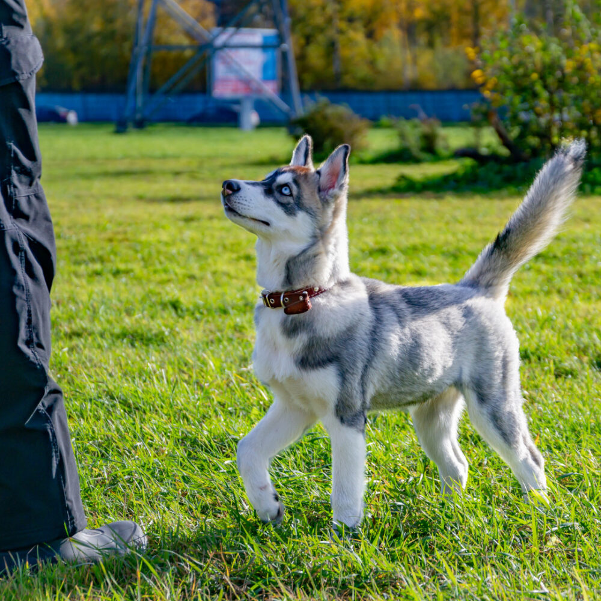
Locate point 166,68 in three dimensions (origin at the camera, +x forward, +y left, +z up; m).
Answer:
(53.16, 9.46, 16.31)

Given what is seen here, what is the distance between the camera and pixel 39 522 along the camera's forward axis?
2314 mm

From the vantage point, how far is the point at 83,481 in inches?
116

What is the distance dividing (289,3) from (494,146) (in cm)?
3818

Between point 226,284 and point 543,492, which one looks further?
point 226,284

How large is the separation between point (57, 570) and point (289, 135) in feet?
53.6

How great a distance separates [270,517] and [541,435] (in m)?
1.33

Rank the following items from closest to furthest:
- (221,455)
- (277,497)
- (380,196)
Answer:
(277,497) → (221,455) → (380,196)

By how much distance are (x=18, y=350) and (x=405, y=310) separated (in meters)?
1.40

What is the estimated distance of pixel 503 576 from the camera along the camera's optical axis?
227 centimetres

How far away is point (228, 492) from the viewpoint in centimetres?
291

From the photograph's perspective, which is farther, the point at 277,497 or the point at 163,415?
the point at 163,415

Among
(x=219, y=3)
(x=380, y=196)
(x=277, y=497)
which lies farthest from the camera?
(x=219, y=3)

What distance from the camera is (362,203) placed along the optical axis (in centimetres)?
1095

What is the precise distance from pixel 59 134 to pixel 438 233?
2784 centimetres

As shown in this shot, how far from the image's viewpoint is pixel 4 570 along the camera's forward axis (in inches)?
89.7

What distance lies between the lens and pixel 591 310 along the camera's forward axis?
17.3 ft

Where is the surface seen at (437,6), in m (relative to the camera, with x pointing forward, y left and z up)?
(48.09, -8.75, 18.74)

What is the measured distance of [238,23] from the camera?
33875 millimetres

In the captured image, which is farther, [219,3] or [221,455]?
[219,3]

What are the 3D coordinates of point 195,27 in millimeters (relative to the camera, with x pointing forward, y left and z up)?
(32719, 4545, 11837)

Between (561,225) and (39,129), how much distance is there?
35.7m

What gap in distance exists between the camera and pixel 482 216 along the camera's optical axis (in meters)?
9.44
